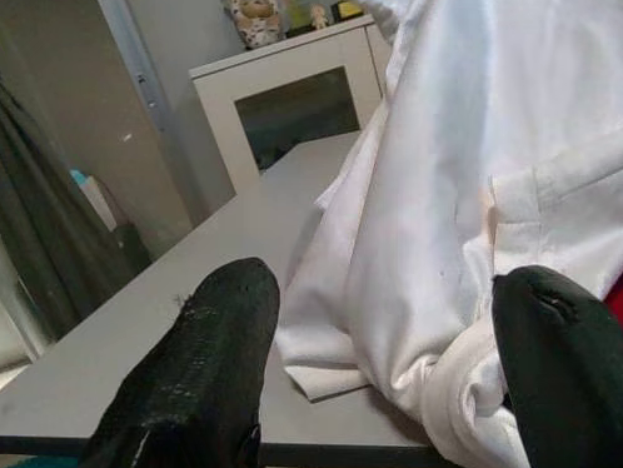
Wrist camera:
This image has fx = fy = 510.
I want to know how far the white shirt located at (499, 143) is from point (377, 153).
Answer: 58 mm.
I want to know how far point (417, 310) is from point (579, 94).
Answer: 130 mm.
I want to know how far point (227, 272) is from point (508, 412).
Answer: 137 mm.
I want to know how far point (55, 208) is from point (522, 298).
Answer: 1395 mm.
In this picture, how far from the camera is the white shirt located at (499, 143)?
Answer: 237 mm.
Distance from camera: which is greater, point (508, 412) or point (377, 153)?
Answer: Point (377, 153).
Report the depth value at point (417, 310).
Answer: 217 mm.
